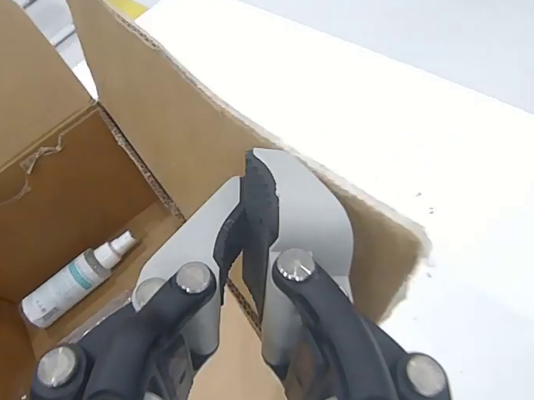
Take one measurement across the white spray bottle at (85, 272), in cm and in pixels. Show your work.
Real size ≈ 13.7 cm
Edge pixels: (26, 320), (132, 235)
Size in pixels = √((132 − 26)² + (320 − 235)²) = 136 px
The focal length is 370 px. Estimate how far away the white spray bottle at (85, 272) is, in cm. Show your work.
Distance = focal length × real size ÷ size in pixels = 370 × 13.7 ÷ 136 = 37.3 cm
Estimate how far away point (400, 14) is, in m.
1.426
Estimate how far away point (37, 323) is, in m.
0.382
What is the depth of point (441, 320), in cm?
30.5
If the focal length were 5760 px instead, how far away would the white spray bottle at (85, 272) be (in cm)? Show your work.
Distance = focal length × real size ÷ size in pixels = 5760 × 13.7 ÷ 136 = 580.2 cm
